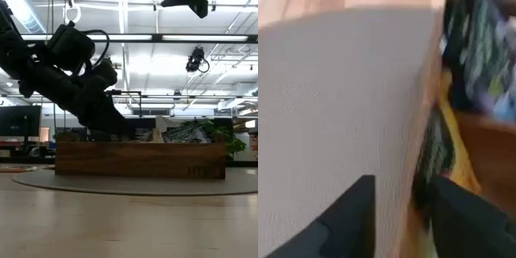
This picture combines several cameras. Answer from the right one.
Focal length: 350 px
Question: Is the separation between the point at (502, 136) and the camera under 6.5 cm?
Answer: No.

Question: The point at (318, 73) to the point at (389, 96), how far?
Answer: Approx. 5.0 cm.

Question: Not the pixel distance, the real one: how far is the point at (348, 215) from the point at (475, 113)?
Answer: Approx. 9.6 cm.

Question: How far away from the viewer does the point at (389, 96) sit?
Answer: Approx. 22.5 cm.

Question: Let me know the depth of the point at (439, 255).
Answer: Approx. 9.7 cm.

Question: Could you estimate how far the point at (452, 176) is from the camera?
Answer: Approx. 11.4 cm.

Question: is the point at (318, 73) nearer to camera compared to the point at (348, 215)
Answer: No.

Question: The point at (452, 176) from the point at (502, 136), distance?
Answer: Approx. 5.4 cm.

